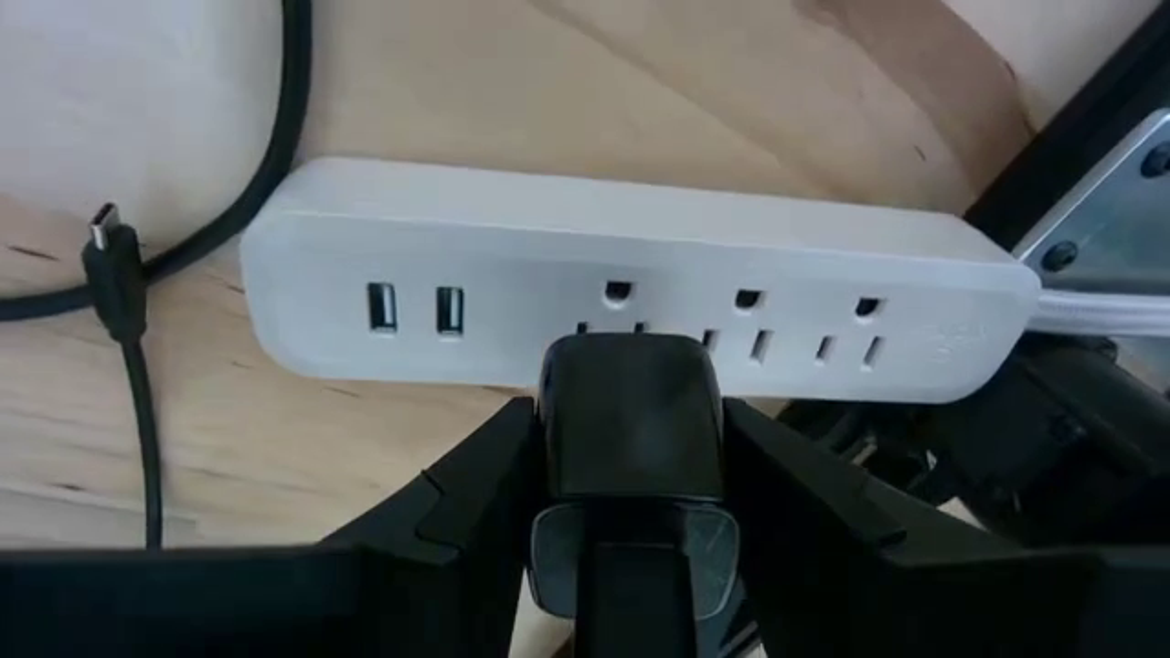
Scanning the photo from right to left, which object comes up first: the black plug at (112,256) or the white power strip?
=> The white power strip
If a pointer moved straight across the picture from right to left, would it pass the black plug before the white power strip?
=> No
